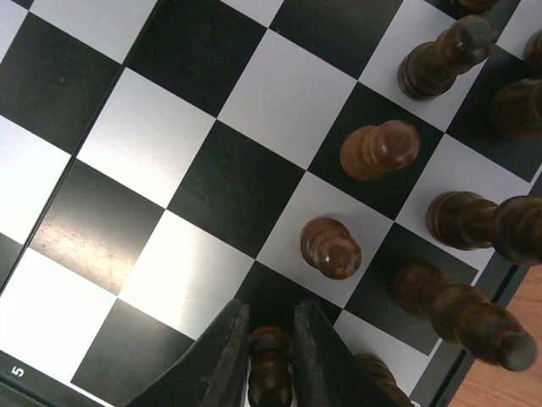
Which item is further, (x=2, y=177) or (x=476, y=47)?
(x=2, y=177)

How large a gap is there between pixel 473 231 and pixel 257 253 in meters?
0.060

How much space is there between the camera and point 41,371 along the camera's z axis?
0.339ft

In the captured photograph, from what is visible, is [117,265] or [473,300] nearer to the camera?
[473,300]

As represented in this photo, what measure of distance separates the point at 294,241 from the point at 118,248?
0.054m

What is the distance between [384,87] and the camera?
0.101 metres

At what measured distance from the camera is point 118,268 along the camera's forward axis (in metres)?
0.102

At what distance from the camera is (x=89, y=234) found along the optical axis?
0.333ft

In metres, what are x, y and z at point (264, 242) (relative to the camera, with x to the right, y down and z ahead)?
(-0.002, 0.012, 0.102)

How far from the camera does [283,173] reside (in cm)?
10.2

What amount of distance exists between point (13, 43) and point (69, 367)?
0.101 meters

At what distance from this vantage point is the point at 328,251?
0.254ft

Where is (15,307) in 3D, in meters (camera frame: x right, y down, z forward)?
(-0.080, 0.032, 0.102)

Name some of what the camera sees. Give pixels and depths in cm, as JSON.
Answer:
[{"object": "dark pawn", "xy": [272, 381], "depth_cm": 8.0}, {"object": "board", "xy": [169, 127], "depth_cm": 10.1}]

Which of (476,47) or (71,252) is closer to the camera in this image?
(476,47)

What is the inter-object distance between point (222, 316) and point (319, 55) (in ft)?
0.261

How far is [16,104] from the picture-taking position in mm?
100

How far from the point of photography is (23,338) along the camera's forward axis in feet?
0.337
